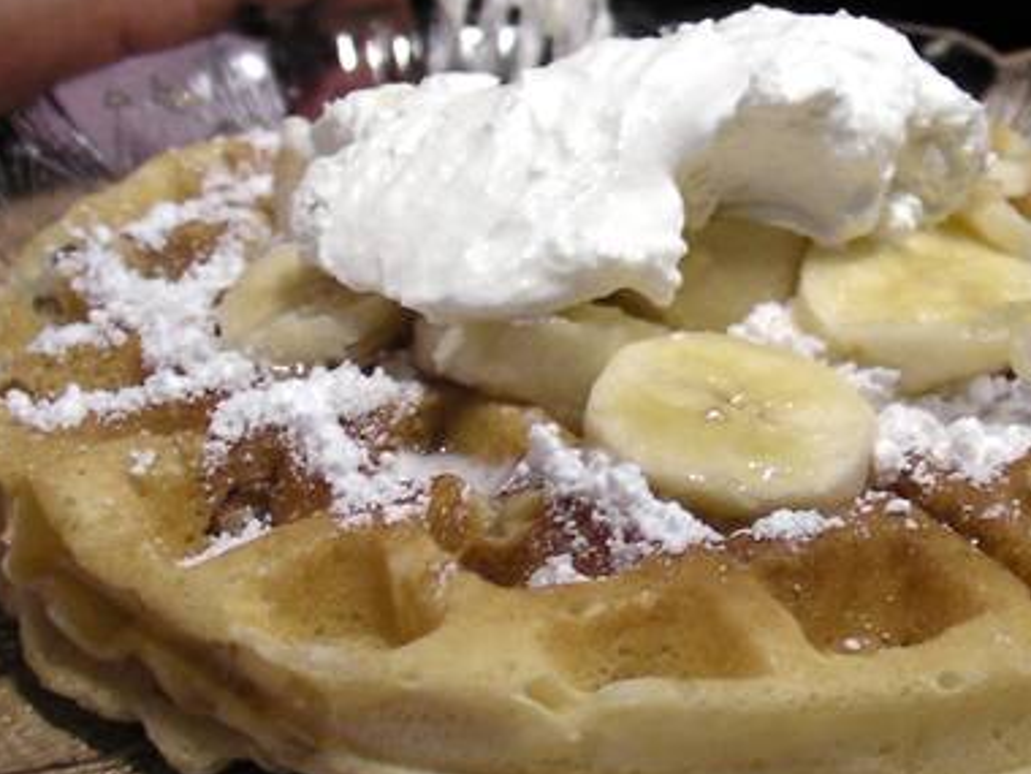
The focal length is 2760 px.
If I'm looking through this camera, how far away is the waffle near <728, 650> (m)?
0.307 m

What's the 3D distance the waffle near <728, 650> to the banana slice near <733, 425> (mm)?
32 mm

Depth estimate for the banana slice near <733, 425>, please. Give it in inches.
12.9 in

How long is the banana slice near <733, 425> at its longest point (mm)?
34 mm

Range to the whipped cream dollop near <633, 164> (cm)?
33.7 cm

